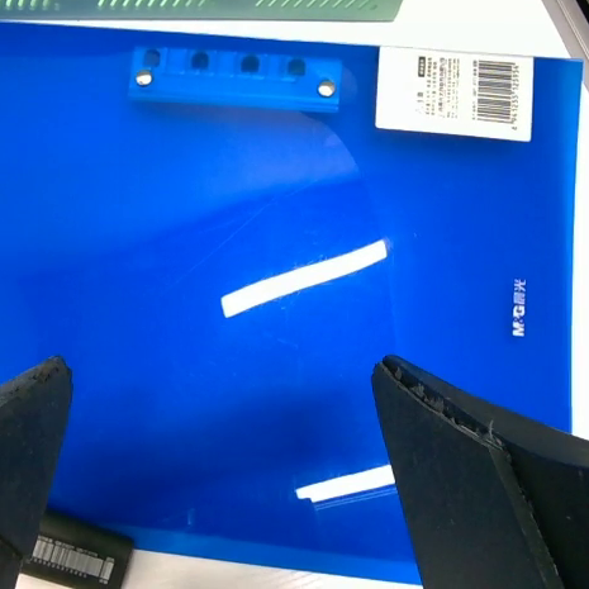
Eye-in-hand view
**Question:** How far forward of the tool tip is the blue folder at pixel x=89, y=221, along the tool axis? No need to be exact.
**Answer:** roughly 0.10 m

**Question:** How far must I push the gripper forward so the fingertips line up with the white barcode label at pixel x=432, y=91? No need to be exact.
**Answer:** roughly 0.14 m

**Question:** What side-to-side motion aligns the claw with the white barcode label at pixel x=432, y=91? No need to be exact.
**Answer:** 0.10 m to the right

